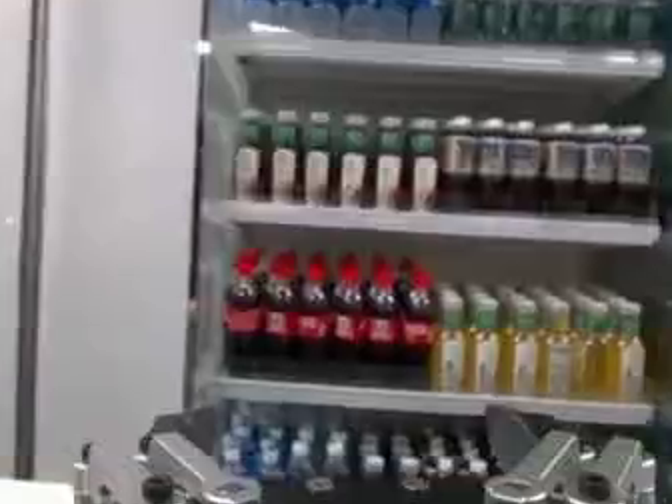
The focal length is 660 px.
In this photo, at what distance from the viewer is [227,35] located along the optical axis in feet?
4.345

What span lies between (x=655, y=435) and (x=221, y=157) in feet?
3.347

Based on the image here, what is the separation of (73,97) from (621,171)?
4.980 ft

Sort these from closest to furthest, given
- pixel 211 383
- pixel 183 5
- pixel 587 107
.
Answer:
pixel 211 383
pixel 587 107
pixel 183 5

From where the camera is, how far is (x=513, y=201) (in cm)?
137.5

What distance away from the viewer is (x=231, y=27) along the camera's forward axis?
1355 mm

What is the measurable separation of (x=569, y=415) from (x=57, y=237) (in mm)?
1495

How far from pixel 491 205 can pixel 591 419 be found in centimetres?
46.5

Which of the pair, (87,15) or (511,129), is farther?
(87,15)

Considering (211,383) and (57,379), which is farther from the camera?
(57,379)

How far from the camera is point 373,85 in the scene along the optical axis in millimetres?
1582

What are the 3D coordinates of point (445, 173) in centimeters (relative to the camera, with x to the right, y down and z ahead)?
(22.0, -16.1, 135.1)

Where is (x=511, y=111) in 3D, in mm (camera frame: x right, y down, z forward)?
(424, -343, 1619)

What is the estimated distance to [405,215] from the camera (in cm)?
132.4

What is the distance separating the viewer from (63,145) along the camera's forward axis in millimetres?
1947

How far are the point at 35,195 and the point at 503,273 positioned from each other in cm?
136.5

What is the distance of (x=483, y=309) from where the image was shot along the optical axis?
1.343 m

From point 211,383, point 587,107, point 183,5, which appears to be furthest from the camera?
point 183,5

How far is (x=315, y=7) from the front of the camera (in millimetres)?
1370

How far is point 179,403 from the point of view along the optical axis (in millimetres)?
1953

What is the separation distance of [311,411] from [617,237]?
75.7 centimetres

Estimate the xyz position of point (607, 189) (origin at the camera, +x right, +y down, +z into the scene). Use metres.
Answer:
(0.552, -0.129, 1.365)

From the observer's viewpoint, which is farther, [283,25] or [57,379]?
[57,379]
